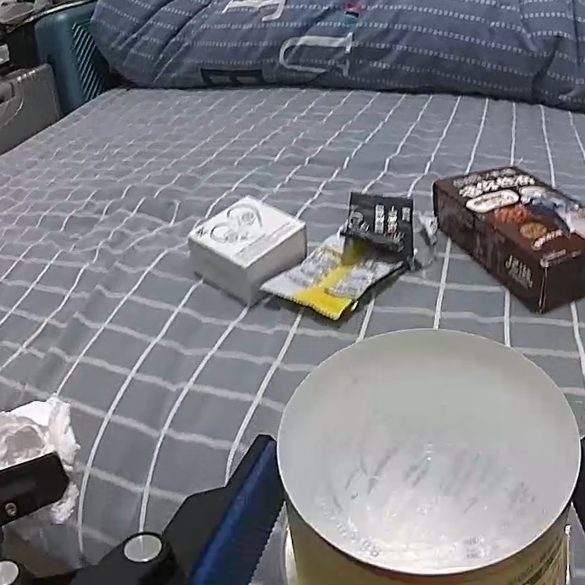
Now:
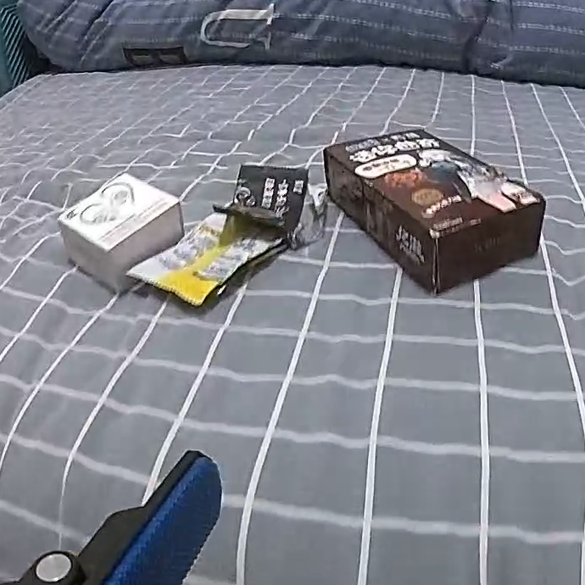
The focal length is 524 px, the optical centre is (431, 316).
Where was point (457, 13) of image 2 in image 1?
[528, 47]
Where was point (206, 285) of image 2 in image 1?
[340, 301]
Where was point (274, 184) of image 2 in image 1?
[383, 211]
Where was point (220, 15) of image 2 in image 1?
[299, 41]
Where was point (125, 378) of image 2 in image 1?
[275, 381]
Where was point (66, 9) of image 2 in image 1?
[141, 28]
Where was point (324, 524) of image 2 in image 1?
hidden
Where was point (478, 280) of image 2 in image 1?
[574, 302]
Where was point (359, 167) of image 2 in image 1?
[469, 201]
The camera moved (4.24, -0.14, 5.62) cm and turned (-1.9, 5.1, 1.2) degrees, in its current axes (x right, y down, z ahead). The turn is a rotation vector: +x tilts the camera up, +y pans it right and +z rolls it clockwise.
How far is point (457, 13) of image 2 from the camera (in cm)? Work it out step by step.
In image 1: (528, 47)
Lens distortion: too large to triangulate
Estimated depth ≈ 74.1 cm
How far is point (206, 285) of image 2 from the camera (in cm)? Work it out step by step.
In image 1: (340, 301)
Lens distortion: too large to triangulate
Estimated depth ≈ 30.3 cm
